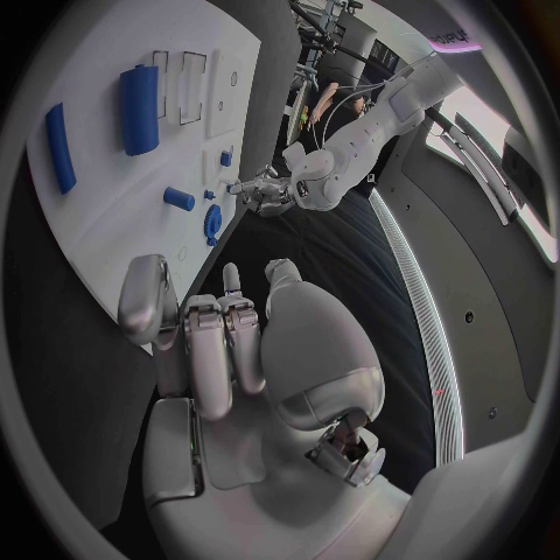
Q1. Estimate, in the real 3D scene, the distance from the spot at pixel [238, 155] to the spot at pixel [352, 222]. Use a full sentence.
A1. The distance from the spot at pixel [238, 155] to the spot at pixel [352, 222] is 169.8 centimetres.

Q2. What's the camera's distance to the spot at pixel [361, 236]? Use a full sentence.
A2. The distance from the camera to the spot at pixel [361, 236] is 152.1 centimetres.

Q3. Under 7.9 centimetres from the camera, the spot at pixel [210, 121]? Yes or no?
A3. no

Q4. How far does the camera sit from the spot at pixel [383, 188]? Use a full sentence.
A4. The distance from the camera to the spot at pixel [383, 188] is 226.2 centimetres.

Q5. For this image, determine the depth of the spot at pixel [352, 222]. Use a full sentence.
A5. The depth of the spot at pixel [352, 222] is 166.3 centimetres.

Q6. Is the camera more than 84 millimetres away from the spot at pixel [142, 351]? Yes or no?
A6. yes

